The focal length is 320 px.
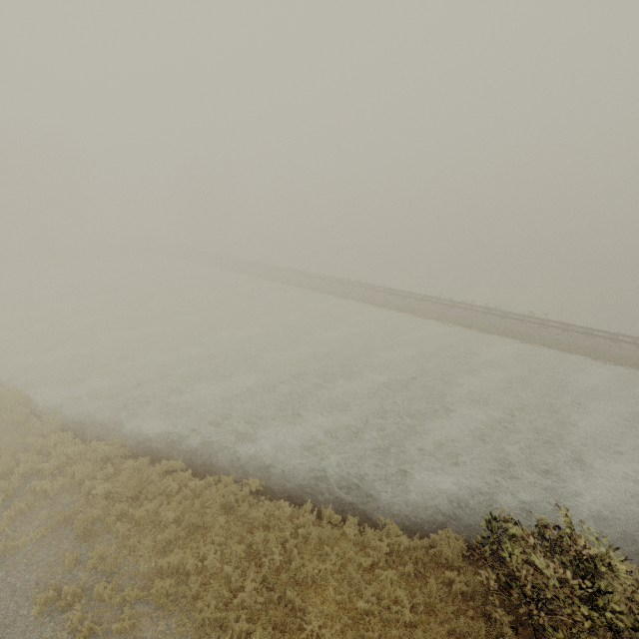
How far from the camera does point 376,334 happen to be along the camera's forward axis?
24438 mm

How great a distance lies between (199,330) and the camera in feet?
77.7

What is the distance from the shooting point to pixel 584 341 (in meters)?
22.7

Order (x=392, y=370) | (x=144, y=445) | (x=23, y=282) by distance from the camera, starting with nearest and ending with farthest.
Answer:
(x=144, y=445), (x=392, y=370), (x=23, y=282)

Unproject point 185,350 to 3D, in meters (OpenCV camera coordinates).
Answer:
(-8.54, 2.00, 20.33)

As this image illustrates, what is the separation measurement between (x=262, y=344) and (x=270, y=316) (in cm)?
651

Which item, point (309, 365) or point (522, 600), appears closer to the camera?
point (522, 600)

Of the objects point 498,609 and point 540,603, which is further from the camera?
point 498,609

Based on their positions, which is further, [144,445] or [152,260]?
[152,260]

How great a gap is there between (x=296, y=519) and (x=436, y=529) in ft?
13.6

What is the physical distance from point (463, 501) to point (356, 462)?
12.1ft

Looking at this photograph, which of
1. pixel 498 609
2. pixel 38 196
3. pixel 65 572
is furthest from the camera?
pixel 38 196

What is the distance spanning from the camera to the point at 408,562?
7.94 metres

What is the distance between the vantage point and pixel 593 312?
108 feet

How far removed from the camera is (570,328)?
2398 cm

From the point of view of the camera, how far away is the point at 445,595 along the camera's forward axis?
7.50 meters

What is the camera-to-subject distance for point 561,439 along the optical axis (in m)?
13.7
